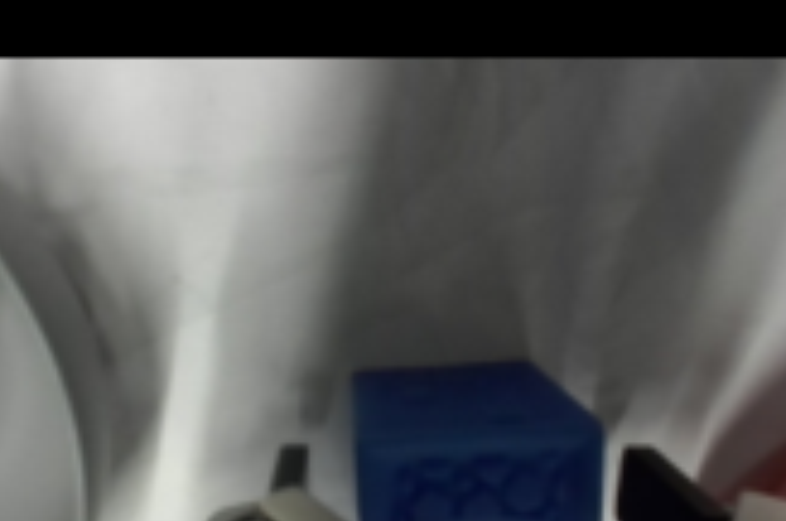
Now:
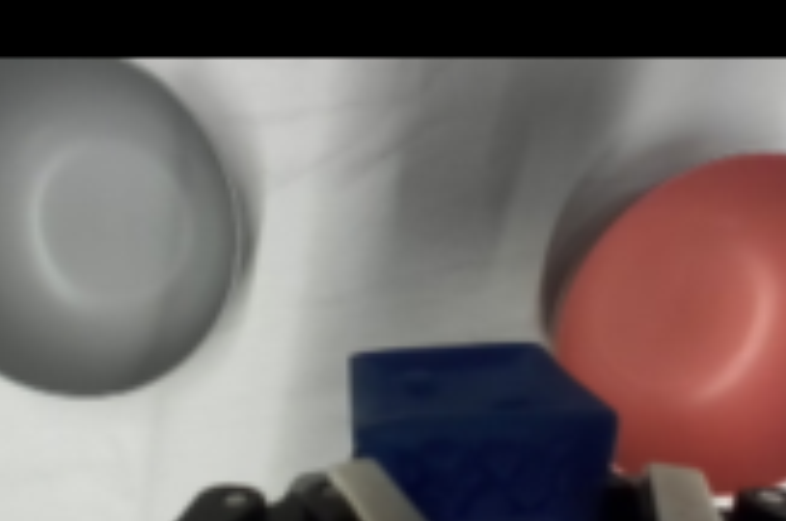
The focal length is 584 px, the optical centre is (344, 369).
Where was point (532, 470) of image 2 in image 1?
moved
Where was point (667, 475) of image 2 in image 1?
on the gripper
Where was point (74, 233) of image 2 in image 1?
out of view
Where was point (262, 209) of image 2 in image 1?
[172, 355]
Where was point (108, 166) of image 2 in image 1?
out of view
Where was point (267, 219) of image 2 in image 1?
[181, 373]
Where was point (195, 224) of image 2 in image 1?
[36, 377]
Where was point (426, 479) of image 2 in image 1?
moved
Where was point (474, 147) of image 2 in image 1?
[599, 256]
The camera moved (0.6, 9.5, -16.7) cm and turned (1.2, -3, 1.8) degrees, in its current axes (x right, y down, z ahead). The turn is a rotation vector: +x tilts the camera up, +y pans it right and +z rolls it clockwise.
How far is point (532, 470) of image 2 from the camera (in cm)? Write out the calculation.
Match in image 1: it moved, so can't triangulate
Depth ≈ 12.2 cm
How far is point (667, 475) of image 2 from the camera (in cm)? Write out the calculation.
Match in image 1: it moves with the camera, so can't triangulate
Depth ≈ 11.0 cm
